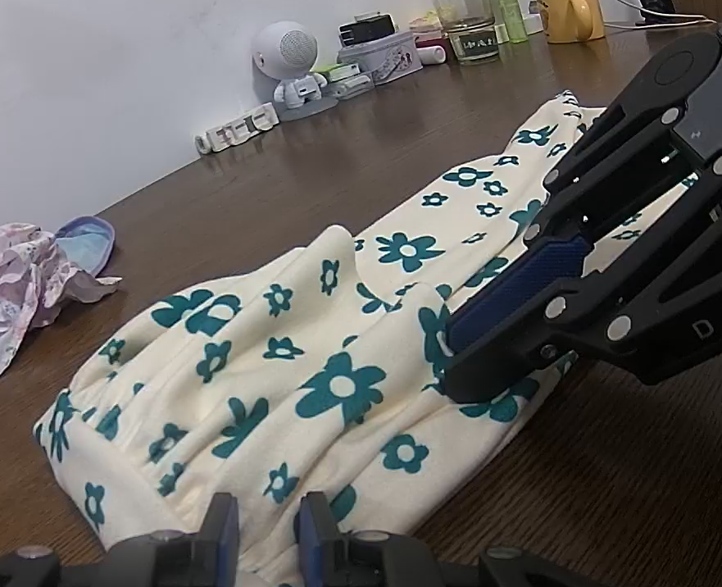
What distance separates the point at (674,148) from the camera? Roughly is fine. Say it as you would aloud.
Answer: seventeen centimetres
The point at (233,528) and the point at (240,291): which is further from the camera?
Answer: the point at (240,291)
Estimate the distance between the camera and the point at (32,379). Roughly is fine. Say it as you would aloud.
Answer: thirty-three centimetres
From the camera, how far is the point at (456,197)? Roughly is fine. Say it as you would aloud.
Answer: thirty-three centimetres
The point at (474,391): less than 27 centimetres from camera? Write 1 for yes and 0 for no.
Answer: 1
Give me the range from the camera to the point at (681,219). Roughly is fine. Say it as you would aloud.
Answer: fourteen centimetres
